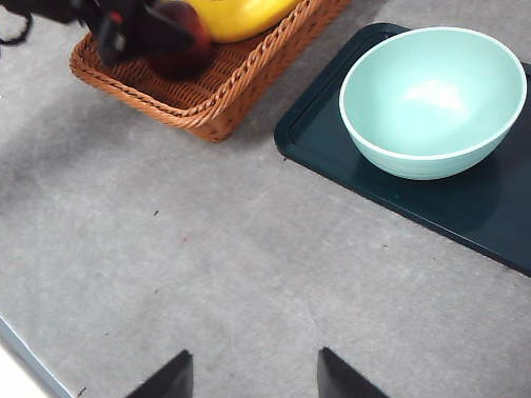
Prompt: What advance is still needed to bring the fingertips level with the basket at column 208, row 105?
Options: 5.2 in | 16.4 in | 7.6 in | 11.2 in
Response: 11.2 in

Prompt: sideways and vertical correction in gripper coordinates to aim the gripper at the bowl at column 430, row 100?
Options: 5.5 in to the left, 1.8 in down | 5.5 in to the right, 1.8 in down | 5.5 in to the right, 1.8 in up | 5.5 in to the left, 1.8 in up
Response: 5.5 in to the right, 1.8 in up

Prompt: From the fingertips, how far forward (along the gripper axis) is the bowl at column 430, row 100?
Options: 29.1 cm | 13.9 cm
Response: 29.1 cm

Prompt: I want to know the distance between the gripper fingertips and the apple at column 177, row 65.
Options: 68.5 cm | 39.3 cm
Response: 39.3 cm

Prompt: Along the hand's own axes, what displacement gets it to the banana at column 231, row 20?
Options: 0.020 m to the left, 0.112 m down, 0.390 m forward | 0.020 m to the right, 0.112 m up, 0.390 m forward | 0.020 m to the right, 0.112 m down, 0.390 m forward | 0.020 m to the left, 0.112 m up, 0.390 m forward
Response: 0.020 m to the left, 0.112 m up, 0.390 m forward

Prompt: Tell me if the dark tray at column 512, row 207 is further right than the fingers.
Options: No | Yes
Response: Yes

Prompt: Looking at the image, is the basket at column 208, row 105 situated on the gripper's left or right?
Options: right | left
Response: left

